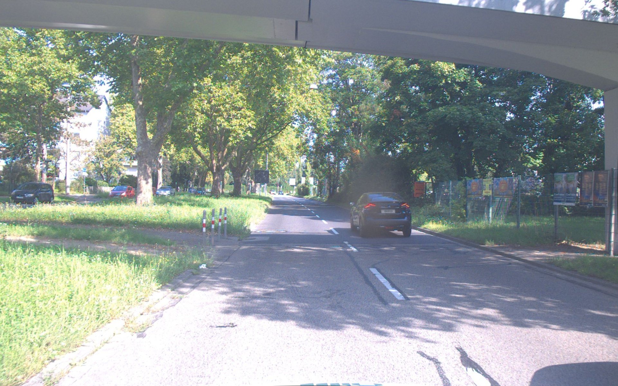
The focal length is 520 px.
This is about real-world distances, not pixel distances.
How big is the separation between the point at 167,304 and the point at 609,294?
644 cm

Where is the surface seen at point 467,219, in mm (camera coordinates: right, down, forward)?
(6565, 1215, 22193)

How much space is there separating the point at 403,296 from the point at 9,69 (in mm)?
38157

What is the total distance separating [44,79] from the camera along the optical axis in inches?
1521

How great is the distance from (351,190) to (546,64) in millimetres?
40290

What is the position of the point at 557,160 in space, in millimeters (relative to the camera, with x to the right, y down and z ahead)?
(12600, -1424, 26935)

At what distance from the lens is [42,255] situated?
8247 millimetres

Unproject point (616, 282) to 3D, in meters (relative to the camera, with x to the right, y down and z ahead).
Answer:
(4.91, 1.43, 8.43)

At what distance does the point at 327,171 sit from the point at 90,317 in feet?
208

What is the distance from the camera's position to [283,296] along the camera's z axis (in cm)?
758

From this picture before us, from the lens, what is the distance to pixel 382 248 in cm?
1432

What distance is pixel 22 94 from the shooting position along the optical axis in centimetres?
3871

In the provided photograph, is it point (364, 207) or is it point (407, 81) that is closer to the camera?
point (364, 207)

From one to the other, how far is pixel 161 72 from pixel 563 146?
77.6 ft

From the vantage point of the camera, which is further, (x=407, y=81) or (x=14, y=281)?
(x=407, y=81)

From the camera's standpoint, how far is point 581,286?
27.8ft

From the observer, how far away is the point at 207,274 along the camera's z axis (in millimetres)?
9619

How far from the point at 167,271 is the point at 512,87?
25784 mm

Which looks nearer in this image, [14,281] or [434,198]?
[14,281]

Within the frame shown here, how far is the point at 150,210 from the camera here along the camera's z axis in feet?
71.9

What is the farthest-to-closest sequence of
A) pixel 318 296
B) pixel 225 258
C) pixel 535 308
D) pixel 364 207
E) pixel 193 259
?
pixel 364 207 > pixel 225 258 > pixel 193 259 > pixel 318 296 > pixel 535 308

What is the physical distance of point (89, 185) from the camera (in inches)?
2744

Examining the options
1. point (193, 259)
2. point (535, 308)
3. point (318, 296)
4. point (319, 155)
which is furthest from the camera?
point (319, 155)
